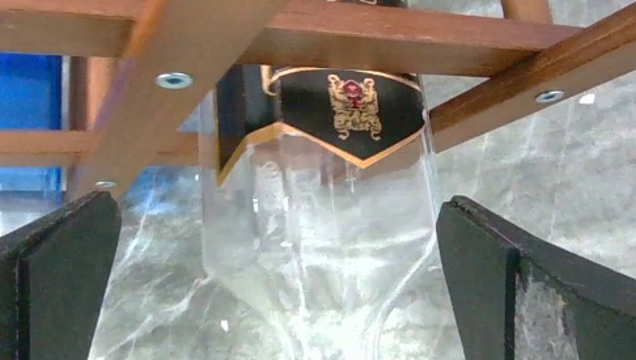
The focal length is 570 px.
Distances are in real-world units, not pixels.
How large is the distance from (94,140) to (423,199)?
9.8 centimetres

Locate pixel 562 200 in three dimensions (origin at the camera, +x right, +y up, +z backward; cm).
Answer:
(9.9, -0.8, -23.4)

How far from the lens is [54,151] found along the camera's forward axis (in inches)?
7.83

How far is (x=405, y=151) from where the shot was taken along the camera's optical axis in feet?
0.543

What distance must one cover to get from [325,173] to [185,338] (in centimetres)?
16.3

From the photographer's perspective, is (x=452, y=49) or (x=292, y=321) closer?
(x=452, y=49)

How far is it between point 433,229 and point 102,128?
0.098m

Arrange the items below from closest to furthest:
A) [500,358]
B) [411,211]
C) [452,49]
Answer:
[500,358] → [452,49] → [411,211]

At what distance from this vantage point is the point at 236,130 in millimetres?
166

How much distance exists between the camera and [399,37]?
0.442 ft

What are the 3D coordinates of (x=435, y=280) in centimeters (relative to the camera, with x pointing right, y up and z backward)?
(4.9, -4.2, -24.6)

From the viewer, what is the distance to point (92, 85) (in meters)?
0.212

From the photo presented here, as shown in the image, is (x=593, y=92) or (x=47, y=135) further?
(x=593, y=92)

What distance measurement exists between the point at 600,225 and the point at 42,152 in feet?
0.697

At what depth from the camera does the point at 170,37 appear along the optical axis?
0.104 meters

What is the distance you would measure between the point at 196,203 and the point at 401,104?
15.7cm

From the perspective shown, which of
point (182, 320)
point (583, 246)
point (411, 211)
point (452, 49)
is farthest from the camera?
point (182, 320)

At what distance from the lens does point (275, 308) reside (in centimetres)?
17.1

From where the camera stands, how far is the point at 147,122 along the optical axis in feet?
0.481

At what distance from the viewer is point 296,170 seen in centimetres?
15.7

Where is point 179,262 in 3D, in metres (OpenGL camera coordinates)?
(-0.071, -0.042, -0.291)

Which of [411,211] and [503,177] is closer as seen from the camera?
[411,211]

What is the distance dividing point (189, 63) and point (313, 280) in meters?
0.077
